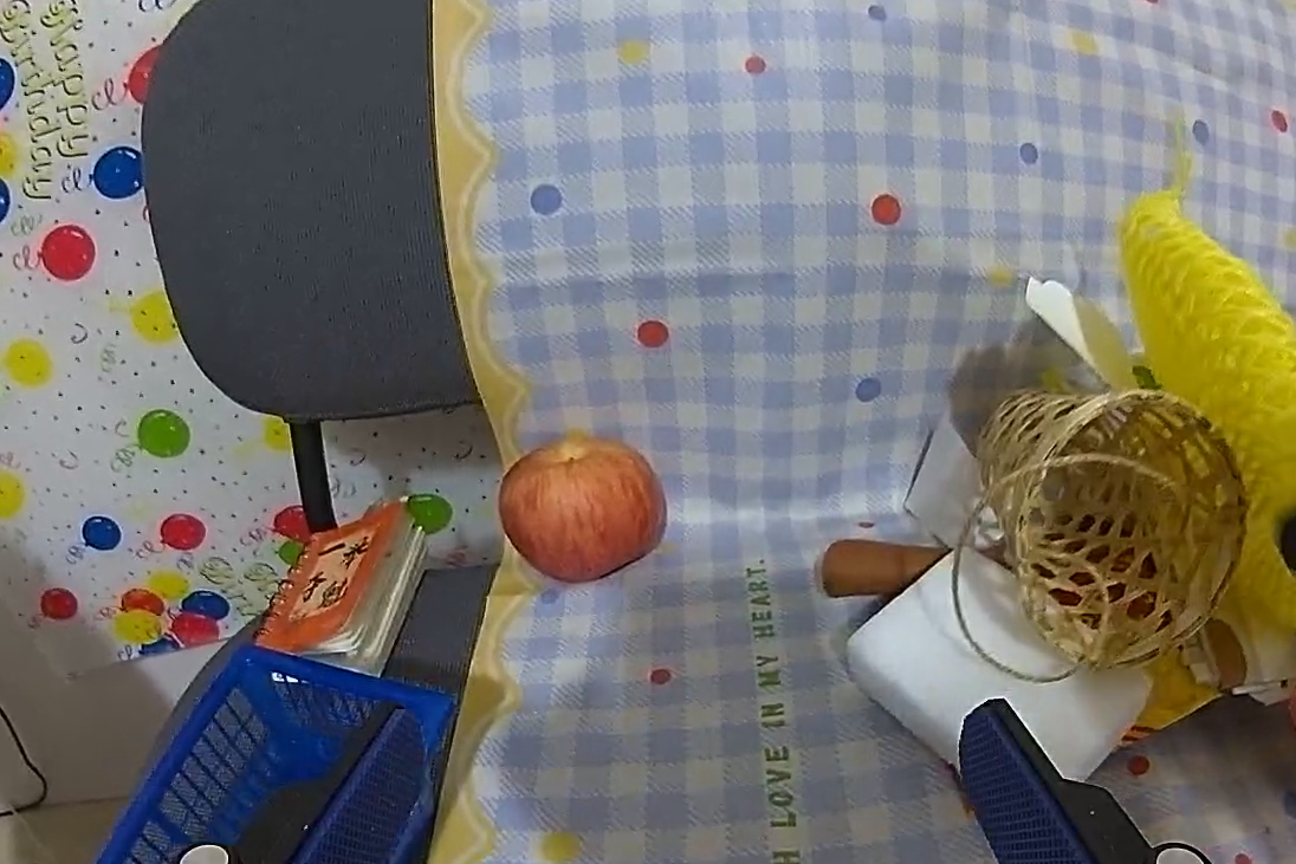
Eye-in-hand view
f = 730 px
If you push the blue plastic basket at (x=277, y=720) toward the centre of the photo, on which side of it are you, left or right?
Left
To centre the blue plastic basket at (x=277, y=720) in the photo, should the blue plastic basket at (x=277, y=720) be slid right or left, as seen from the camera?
Right
